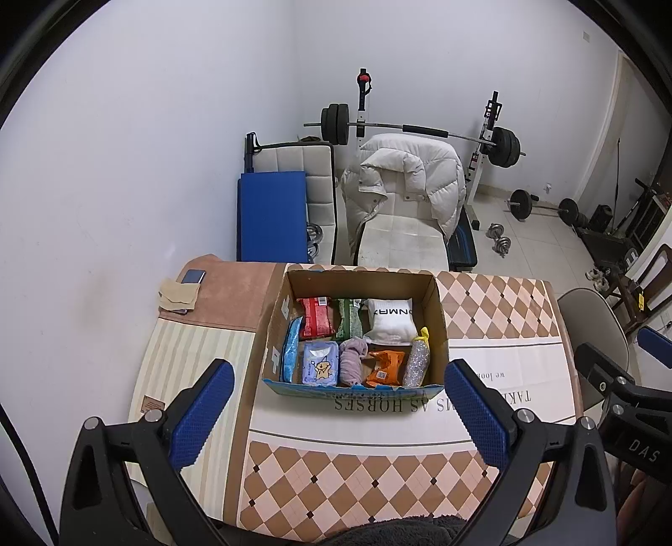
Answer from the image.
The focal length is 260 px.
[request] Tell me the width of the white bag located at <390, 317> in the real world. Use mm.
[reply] 93 mm
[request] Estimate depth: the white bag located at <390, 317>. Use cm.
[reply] 52.8 cm
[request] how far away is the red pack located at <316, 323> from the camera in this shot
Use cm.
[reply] 55.4 cm
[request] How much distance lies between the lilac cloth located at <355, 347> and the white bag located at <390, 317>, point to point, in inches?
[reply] 3.8 in
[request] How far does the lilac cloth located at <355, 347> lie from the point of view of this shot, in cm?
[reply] 50.5 cm
